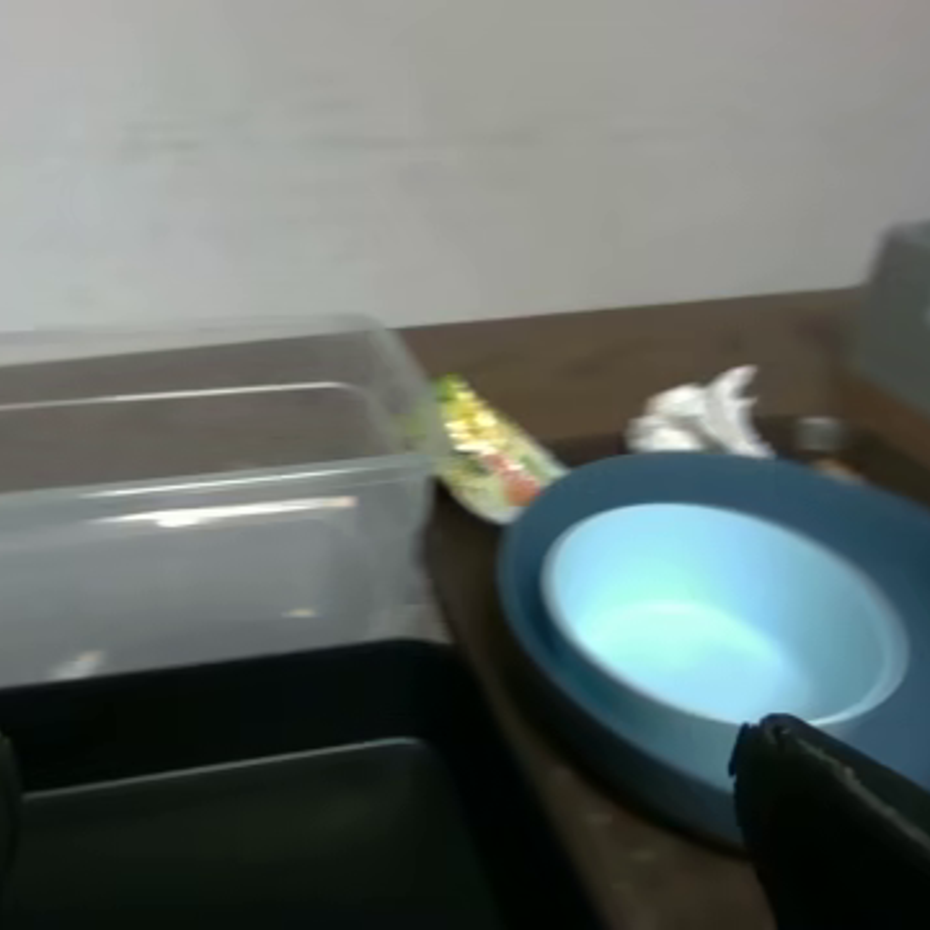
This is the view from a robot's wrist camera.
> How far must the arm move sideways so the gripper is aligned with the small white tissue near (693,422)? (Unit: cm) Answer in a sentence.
Compared with the fingertips, the small white tissue near (693,422) sits off to the side by 18 cm right.
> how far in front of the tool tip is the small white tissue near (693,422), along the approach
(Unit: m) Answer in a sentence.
In the pointing direction, the distance still to close between the jaws and the small white tissue near (693,422) is 0.35 m.
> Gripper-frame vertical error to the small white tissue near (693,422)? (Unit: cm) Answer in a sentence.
The up/down offset of the small white tissue near (693,422) from the tool axis, in the end effector's frame, is 11 cm down.
